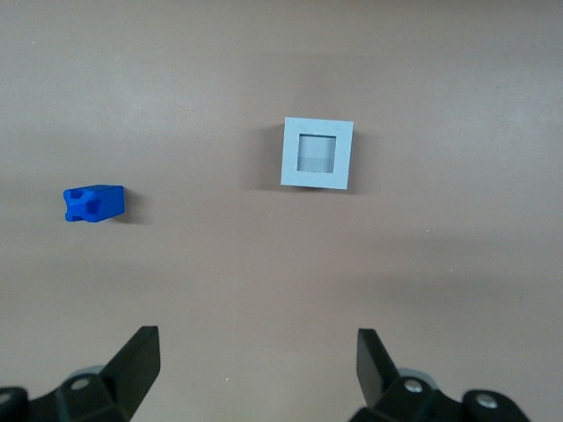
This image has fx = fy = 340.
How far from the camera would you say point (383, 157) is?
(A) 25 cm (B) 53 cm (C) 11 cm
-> B
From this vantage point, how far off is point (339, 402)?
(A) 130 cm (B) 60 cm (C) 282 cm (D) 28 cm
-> B
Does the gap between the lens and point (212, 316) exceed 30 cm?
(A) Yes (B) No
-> A
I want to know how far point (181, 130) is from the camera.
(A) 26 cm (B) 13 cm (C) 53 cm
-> C
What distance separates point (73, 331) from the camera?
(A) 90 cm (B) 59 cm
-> B
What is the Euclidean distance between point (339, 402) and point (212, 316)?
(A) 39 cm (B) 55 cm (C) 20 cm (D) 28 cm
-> D
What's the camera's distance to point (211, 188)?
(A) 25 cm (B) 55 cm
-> B
